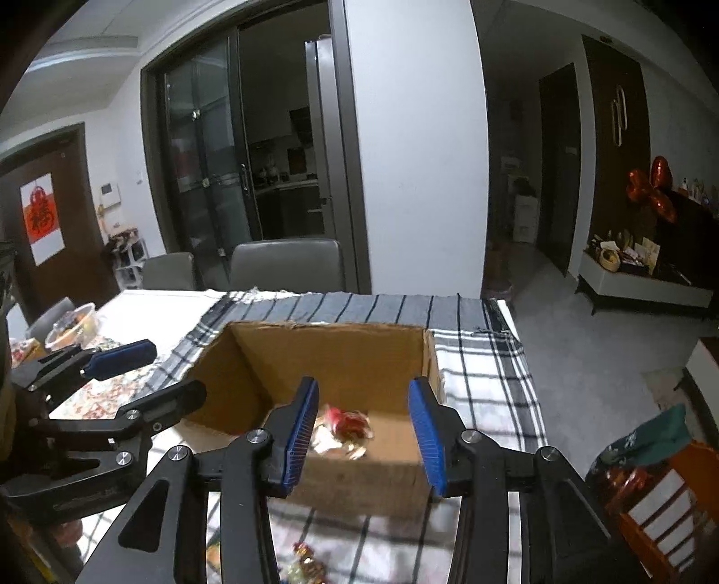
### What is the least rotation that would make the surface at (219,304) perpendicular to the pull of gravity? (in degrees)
0 degrees

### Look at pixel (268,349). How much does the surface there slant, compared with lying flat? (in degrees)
90 degrees

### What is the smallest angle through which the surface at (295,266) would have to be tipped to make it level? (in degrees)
58 degrees

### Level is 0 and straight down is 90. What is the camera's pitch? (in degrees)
28 degrees

